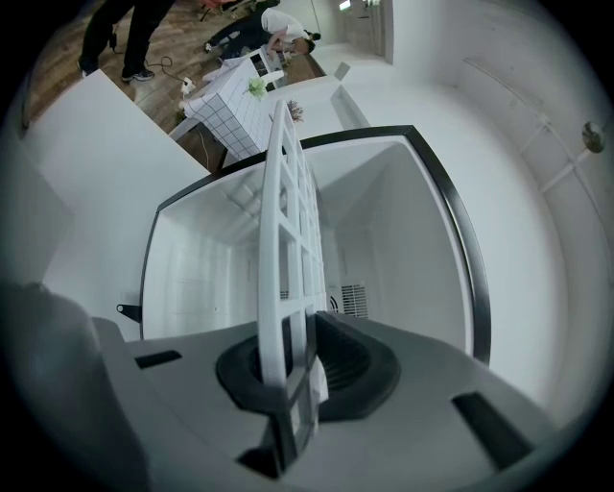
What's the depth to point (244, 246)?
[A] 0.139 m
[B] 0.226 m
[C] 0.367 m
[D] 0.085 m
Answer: C
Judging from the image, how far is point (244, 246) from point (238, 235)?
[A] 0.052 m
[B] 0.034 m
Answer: A
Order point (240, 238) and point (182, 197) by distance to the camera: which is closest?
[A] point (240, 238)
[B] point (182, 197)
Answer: B
